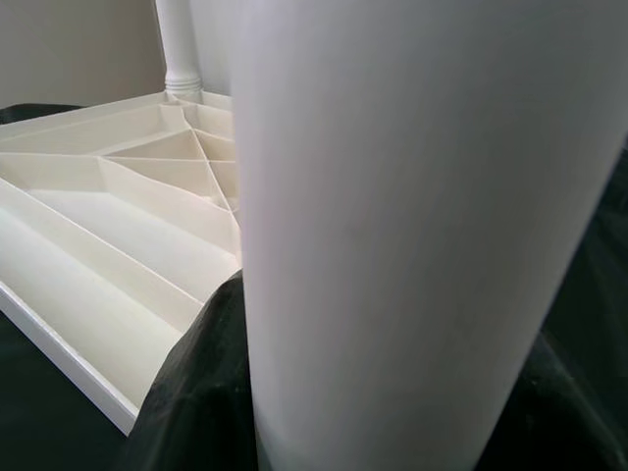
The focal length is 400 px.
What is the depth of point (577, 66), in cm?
3.9
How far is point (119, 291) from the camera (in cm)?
20.5
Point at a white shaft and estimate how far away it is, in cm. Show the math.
Location: (183, 58)
Edges: (163, 48), (194, 44)
Size in the image = sqrt((194 - 163)**2 + (48 - 44)**2) = 31 px
Actual size ~ 3.9 cm
Depth = focal length * actual size / size in the image = 400 * 3.9 / 31 = 50.3 cm
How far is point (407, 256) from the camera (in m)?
0.051
